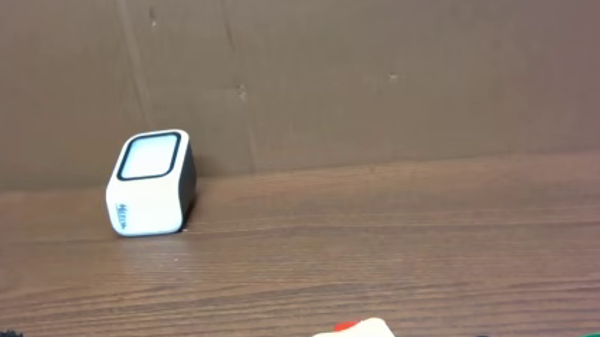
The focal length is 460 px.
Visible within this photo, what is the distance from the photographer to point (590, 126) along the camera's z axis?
0.582m

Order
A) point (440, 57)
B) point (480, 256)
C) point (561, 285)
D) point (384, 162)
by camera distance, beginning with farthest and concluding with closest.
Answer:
point (384, 162)
point (440, 57)
point (480, 256)
point (561, 285)

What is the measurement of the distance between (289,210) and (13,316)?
0.308 m

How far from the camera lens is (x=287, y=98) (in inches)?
23.87

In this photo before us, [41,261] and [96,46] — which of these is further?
[96,46]

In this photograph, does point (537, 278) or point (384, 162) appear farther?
point (384, 162)

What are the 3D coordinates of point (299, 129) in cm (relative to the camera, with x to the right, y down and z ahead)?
(-0.3, -5.1, 62.2)

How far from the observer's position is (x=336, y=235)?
0.474 metres

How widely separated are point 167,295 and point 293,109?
0.301 m

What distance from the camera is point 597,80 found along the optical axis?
1.841 ft

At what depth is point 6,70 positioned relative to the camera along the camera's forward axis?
2.092ft

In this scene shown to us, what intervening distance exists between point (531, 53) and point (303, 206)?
0.309m

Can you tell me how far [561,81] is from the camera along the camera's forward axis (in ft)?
1.854

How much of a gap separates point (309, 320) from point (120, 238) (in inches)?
10.64

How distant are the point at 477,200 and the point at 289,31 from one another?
0.291m

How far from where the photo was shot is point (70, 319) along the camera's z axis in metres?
0.391

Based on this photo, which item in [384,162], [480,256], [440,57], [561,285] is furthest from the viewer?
[384,162]

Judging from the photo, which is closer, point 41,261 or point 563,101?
point 41,261

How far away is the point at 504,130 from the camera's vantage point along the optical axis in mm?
594

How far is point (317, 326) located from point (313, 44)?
35.1 centimetres

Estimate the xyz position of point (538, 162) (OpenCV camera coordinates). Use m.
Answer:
(0.276, -0.007, 0.574)

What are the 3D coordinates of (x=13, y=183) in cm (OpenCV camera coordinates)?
(-48.2, 2.4, 71.7)

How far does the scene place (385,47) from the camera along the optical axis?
0.570 meters
